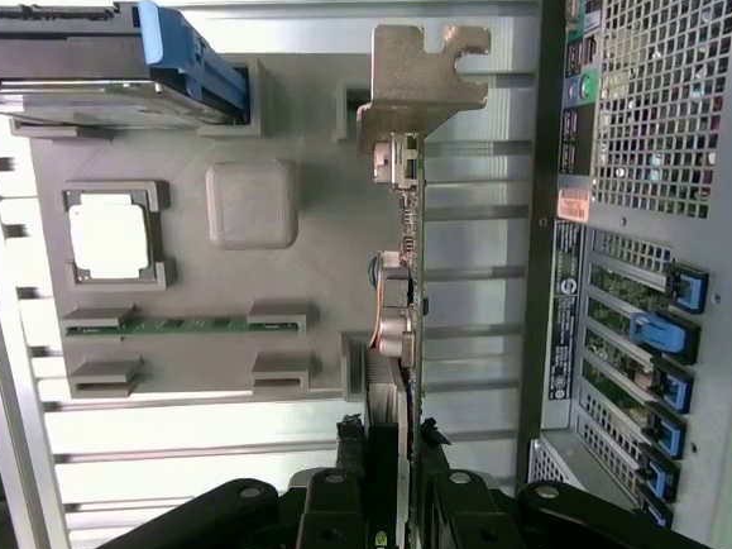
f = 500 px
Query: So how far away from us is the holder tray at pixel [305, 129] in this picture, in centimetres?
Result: 29.6 cm
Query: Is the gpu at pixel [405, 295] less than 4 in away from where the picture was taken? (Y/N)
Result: N
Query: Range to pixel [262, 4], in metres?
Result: 0.286 m
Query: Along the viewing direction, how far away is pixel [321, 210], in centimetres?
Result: 30.8 cm
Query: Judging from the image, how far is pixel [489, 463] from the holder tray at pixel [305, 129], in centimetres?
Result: 26.2 cm
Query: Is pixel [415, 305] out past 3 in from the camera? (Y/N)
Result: Y
